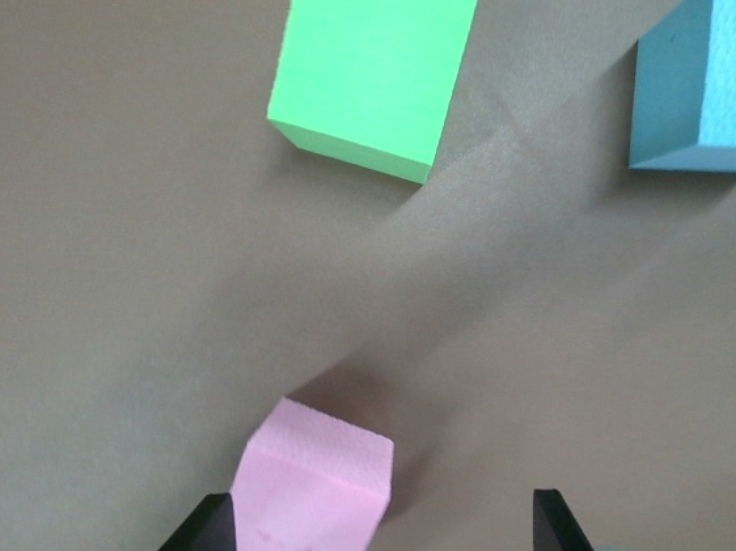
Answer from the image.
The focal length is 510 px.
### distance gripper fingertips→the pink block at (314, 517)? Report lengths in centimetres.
The fingertips are 5.1 centimeters from the pink block at (314, 517).

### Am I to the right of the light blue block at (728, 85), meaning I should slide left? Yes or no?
No

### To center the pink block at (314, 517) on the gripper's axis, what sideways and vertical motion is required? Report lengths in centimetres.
The sideways and vertical offset from the gripper's axis to the pink block at (314, 517) is 3.0 centimeters to the left and 2.4 centimeters down.

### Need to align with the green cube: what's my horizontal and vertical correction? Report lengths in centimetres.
0.5 centimeters to the left and 13.9 centimeters up.

